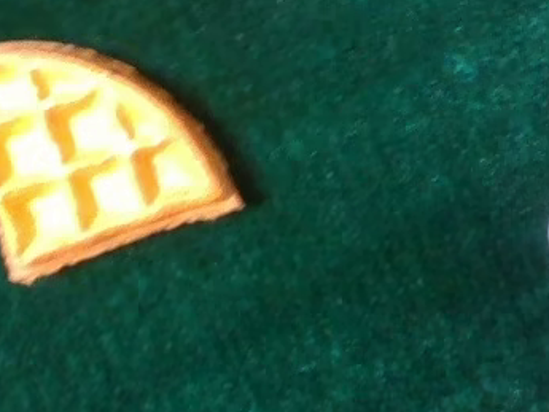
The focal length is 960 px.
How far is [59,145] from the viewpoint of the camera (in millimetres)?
326

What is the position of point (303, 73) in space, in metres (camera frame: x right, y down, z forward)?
(0.011, -0.049, 0.359)

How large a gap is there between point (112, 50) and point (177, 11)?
1.11 inches

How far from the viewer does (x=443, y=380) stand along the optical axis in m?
0.364

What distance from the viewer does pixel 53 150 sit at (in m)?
0.327

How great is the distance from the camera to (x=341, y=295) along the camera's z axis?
363 mm

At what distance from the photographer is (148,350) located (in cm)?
36.3

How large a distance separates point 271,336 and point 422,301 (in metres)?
0.058

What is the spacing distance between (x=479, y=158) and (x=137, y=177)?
0.127m

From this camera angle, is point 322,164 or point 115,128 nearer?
point 115,128

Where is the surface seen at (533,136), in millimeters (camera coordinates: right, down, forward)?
(95, -26, 361)

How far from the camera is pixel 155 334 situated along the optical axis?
363mm

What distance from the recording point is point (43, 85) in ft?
1.065

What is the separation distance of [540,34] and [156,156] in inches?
5.84

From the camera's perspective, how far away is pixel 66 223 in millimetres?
330

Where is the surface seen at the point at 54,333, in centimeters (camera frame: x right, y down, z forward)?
(-8.2, 4.8, 36.2)

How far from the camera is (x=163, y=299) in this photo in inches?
14.25

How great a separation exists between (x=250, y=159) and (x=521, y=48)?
107mm

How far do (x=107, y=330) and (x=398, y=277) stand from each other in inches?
4.35

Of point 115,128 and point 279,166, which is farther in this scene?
point 279,166

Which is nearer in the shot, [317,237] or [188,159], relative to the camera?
[188,159]
